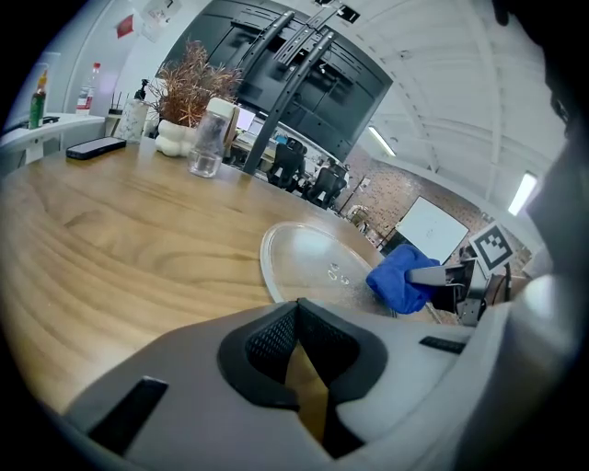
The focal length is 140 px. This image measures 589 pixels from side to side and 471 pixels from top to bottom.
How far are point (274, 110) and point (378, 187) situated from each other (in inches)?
174.02

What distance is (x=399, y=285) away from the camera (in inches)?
8.00

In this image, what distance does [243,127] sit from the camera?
202.2cm

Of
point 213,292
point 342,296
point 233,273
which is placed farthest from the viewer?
point 342,296

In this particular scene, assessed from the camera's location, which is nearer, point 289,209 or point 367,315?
point 367,315

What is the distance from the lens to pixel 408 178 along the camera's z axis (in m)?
3.189

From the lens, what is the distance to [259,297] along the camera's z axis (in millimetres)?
121

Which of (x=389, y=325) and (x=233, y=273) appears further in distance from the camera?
(x=233, y=273)

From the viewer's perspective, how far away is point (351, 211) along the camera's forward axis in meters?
4.119

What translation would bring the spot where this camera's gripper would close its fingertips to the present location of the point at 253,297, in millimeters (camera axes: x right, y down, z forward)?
(-47, 5, 8)

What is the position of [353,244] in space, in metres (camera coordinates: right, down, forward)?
(0.178, 0.033, 0.410)

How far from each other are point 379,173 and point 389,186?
0.619 m

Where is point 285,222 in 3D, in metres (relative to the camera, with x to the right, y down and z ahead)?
(-0.019, -0.022, 0.260)

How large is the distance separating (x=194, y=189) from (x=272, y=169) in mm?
2262

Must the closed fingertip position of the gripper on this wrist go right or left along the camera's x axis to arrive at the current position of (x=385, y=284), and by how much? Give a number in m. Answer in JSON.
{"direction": "right", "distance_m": 0.141}

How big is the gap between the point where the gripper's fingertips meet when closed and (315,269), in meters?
0.087

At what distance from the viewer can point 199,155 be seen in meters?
0.222

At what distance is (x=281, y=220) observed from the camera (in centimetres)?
28.0

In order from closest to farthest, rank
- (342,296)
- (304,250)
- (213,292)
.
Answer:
(213,292), (342,296), (304,250)

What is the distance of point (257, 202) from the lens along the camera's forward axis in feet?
0.949

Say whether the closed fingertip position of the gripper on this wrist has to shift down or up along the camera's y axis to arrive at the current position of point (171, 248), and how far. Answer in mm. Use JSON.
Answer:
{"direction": "up", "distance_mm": 39}

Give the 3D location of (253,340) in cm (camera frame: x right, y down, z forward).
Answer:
(-2.2, 5.5, 5.9)

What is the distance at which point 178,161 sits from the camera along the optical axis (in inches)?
9.81

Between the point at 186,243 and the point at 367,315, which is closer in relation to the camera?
the point at 367,315

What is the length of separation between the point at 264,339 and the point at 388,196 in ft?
15.033

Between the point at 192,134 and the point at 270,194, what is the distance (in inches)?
10.31

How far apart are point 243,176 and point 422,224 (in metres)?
3.274
